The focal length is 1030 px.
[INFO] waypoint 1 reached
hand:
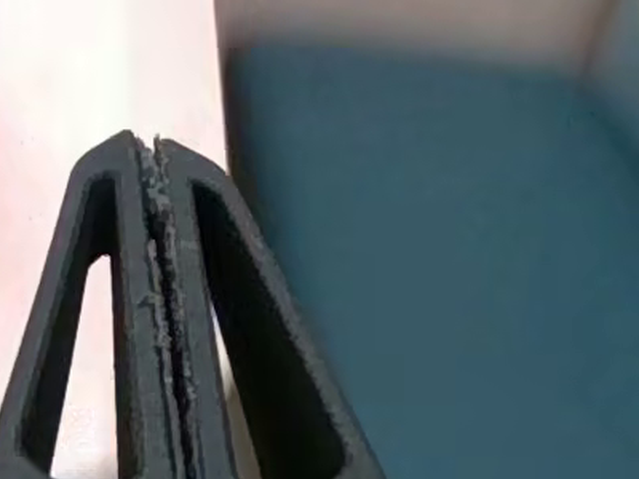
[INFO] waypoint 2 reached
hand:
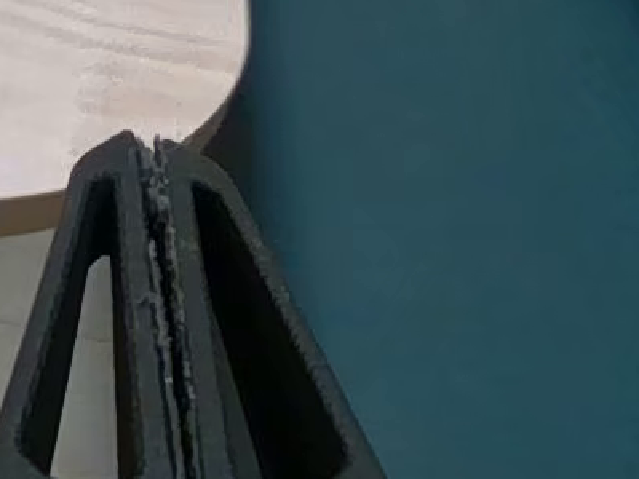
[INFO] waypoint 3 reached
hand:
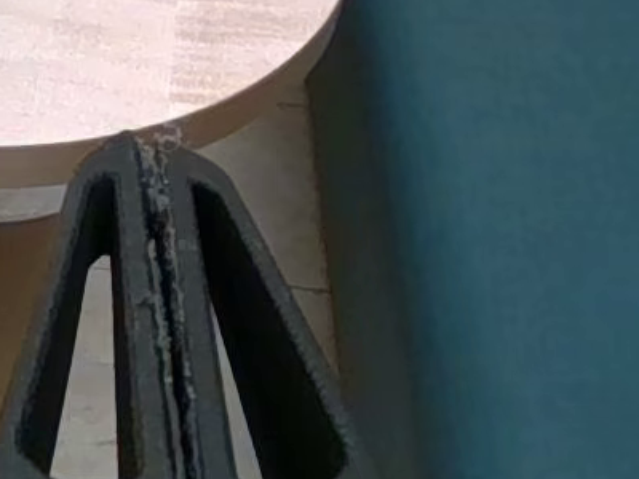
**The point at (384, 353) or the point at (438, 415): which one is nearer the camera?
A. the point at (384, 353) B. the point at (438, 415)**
B

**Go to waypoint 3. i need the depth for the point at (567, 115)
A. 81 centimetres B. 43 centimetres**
A

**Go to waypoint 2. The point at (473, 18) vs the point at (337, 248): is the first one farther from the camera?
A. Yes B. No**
A

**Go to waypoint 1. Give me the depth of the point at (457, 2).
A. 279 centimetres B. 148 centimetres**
B

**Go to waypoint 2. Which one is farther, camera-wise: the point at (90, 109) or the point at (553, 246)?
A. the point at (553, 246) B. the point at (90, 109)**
A

